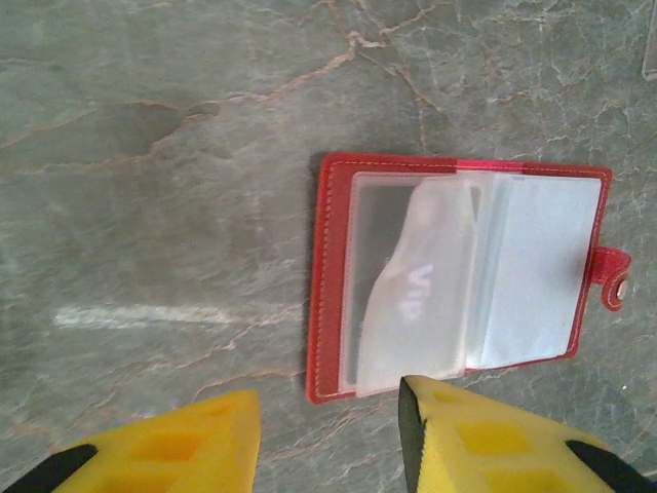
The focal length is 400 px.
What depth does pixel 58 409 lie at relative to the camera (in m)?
0.140

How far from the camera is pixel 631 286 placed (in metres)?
0.239

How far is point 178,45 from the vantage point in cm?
12.5

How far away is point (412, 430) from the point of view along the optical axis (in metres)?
0.077

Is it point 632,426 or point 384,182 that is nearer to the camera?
point 384,182

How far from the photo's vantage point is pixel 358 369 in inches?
6.77

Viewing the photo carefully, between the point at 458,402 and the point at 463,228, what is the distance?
0.348 feet

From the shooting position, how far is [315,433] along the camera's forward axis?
7.23 inches

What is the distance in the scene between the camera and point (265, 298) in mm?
157

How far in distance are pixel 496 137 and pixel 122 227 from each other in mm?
155

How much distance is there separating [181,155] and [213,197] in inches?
0.68

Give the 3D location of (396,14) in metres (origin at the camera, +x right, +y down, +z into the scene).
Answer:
(0.027, -0.085, 0.147)

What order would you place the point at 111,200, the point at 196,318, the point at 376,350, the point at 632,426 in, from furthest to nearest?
1. the point at 632,426
2. the point at 376,350
3. the point at 196,318
4. the point at 111,200

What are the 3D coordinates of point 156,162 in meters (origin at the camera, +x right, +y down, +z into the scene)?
(-0.055, -0.028, 0.131)

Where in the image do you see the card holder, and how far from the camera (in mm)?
(334, 288), 161 mm

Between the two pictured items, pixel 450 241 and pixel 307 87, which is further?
pixel 450 241

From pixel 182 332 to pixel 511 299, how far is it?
14.9cm

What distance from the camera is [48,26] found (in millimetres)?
113
